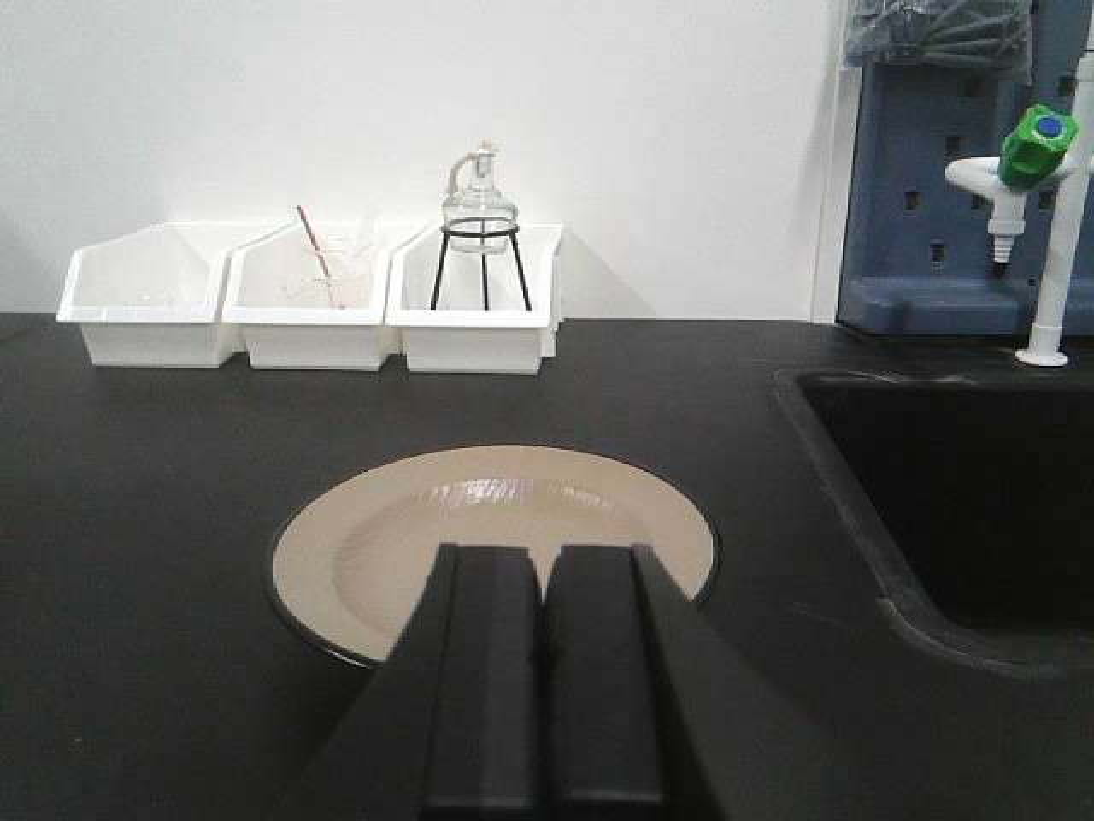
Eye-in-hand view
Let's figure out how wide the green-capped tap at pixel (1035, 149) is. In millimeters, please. About 40 millimeters across.
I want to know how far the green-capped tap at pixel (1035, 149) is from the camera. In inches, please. The green-capped tap at pixel (1035, 149) sits about 23.4 inches away.
